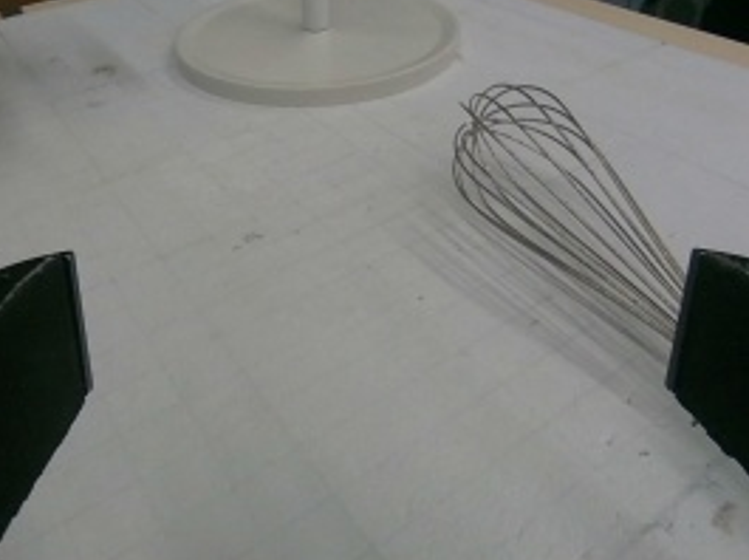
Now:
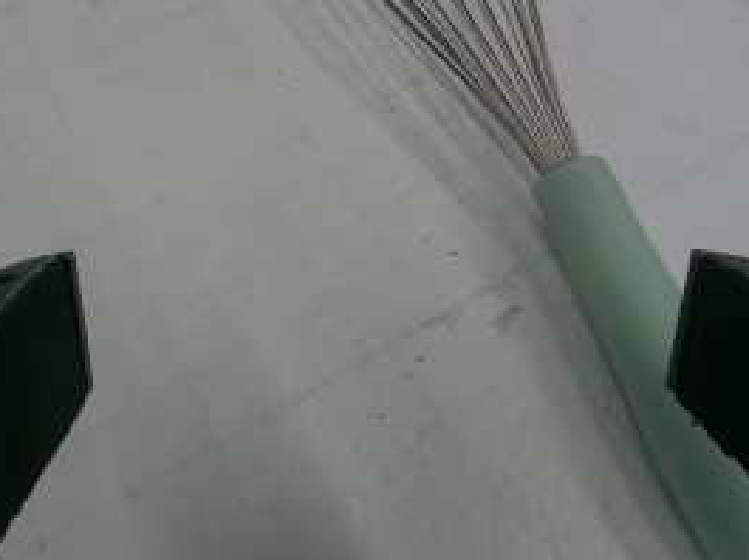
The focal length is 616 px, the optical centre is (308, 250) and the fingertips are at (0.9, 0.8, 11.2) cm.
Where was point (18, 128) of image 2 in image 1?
[188, 362]
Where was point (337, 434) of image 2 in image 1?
out of view
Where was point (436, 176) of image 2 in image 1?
[598, 381]
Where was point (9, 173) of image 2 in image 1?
[188, 405]
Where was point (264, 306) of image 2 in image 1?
[477, 523]
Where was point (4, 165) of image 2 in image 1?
[181, 397]
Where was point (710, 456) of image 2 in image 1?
out of view
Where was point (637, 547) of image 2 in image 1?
out of view
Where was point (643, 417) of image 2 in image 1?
out of view
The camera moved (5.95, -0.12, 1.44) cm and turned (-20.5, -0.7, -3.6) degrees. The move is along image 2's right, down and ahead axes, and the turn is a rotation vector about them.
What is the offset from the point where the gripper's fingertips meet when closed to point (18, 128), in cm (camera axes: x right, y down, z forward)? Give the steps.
In image 1: (188, 362)
Lens distortion: small
Corrected for the turn = (188, 362) rotated by (20.5, 0.7, 3.6) degrees = (196, 132)
Shift in x = 196 − 18 = 178 px
Pixels from centre = 196 − 308 = -112 px
Depth = (focal length × move right − pixels from centre × move ahead) / shift = (616 × 5.95 − (-112) × 1.44) / 178 = (3665.2 − (-161.28)) / 178 = 3826.48 / 178 = 21.5 cm
Right of the camera = (x − centre x) × depth / focal length = (18 − 308) × 21.5 / 616 = -10.1 cm
Down from the camera = (y − centre y) × depth / focal length = (128 − 250) × 21.5 / 616 = -4.3 cm
From the fingertips = (right, down, depth) − fingertips = (-10.1, -4.3, 21.5) − (0.9, 0.8, 11.2) = (-11.0, -5.1, 10.3) cm
If I closed now, would that point be between the fingertips? no
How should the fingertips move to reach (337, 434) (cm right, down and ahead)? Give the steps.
In image 1: out of view, so can't triangulate
Estimated depth ≈ 15.6 cm
Right of the camera = (x − centre x) × depth / focal length = (337 − 308) × 15.6 / 616 = 0.7 cm
Down from the camera = (y − centre y) × depth / focal length = (434 − 250) × 15.6 / 616 = 4.7 cm
From the fingertips = (right, down, depth) − fingertips = (0.7, 4.7, 15.6) − (0.9, 0.8, 11.2) = (-0.2, 3.9, 4.4) cm
If I closed now, would that point be between the fingertips? no
